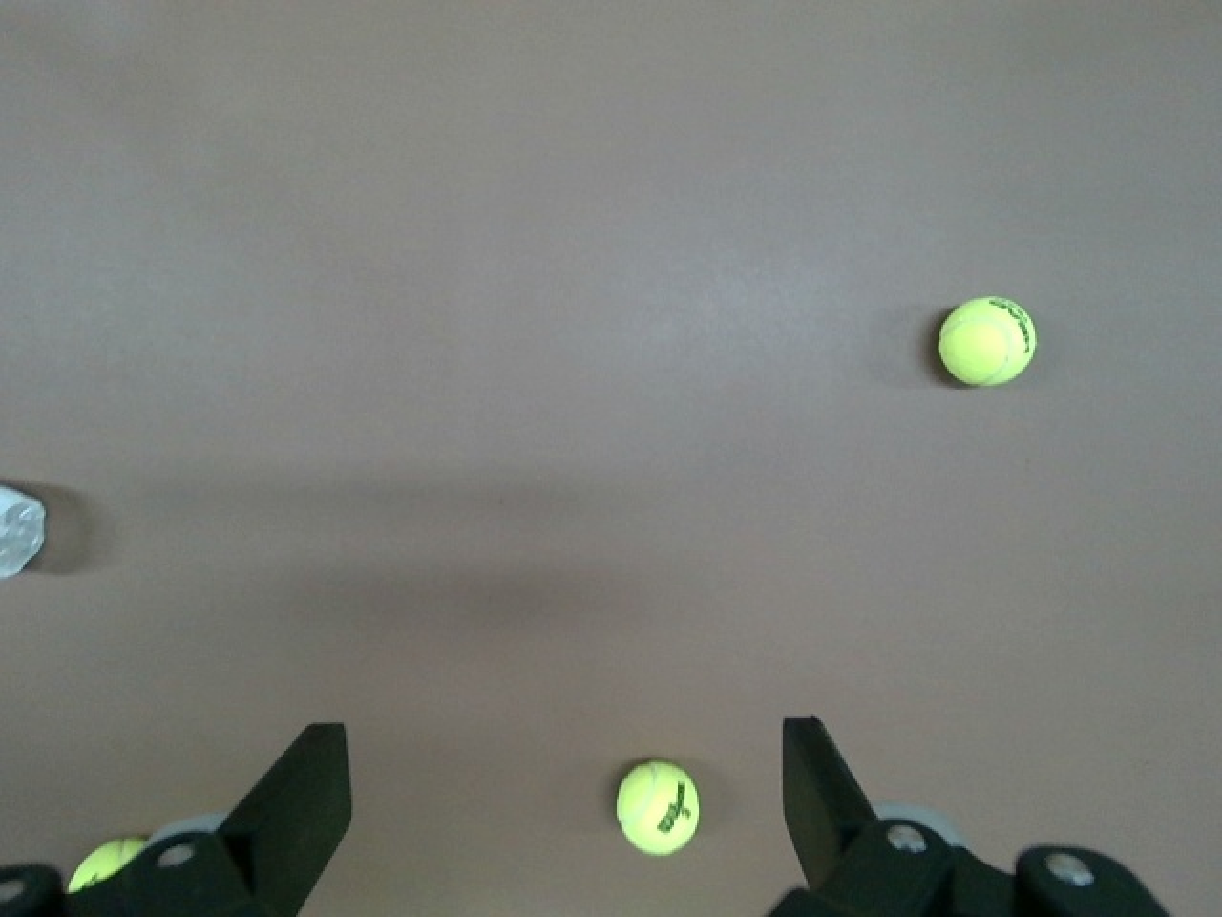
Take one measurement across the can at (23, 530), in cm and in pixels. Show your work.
Real size ≈ 6.4 cm
Edge pixels: (23, 491), (23, 570)
Apparent size = 570 - 491 = 79 px
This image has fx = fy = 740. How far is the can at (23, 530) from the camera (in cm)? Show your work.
Depth = focal length × real size / apparent size = 740 × 6.4 / 79 = 59.9 cm
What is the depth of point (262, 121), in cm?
57.9
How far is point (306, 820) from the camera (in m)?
0.13
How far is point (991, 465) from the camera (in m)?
0.60
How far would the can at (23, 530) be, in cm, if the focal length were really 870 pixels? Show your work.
Depth = focal length × real size / apparent size = 870 × 6.4 / 79 = 70.5 cm
